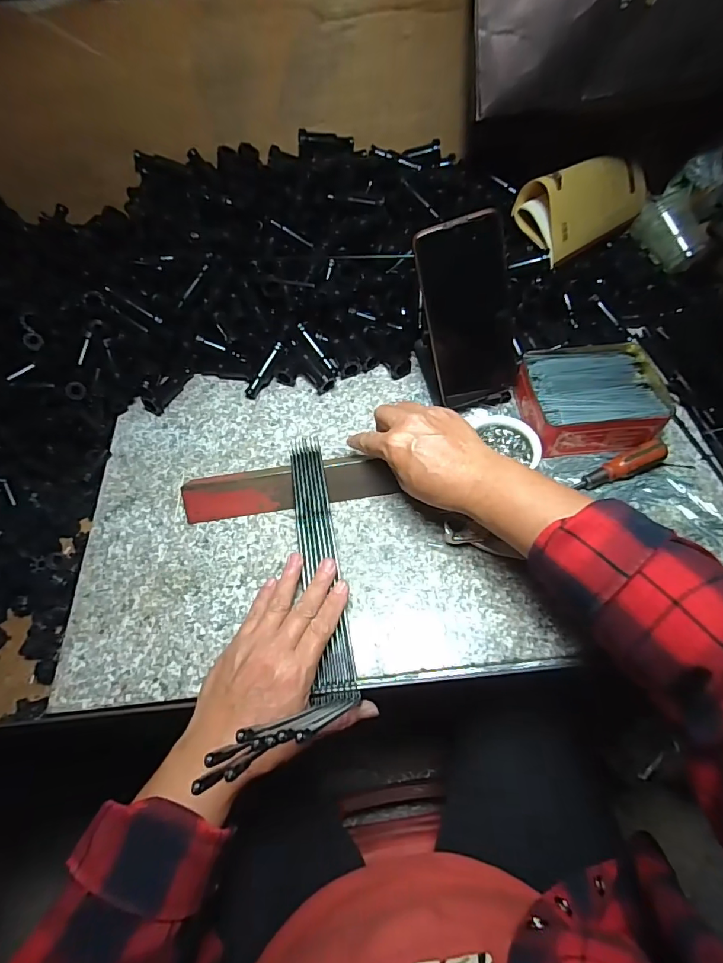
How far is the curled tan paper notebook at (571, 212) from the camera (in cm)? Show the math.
Edges: (525, 234), (640, 169)
Real size: about 15.9 cm
Size in the image = sqrt((640 - 525)^2 + (234 - 169)^2) = 132 px
Focal length: about 470 px
Distance = focal length * real size / size in the image = 470 * 15.9 / 132 = 56.6 cm
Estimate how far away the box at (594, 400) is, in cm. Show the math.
Edges: (514, 401), (672, 401)
Real size: about 15.5 cm
Size in the image = 672 - 514 = 158 px
Distance = focal length * real size / size in the image = 470 * 15.5 / 158 = 46.1 cm
